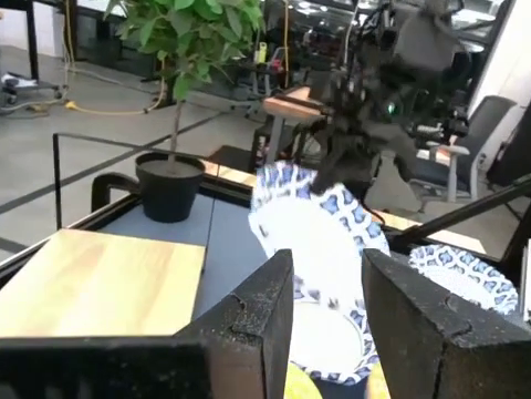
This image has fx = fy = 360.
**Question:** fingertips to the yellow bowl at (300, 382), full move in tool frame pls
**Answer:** Left: 0.2 in, down: 8.8 in, forward: 6.6 in

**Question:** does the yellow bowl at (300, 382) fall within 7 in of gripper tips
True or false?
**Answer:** False

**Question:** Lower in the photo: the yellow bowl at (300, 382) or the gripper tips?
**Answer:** The yellow bowl at (300, 382)

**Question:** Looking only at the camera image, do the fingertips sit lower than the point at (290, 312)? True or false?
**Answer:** False

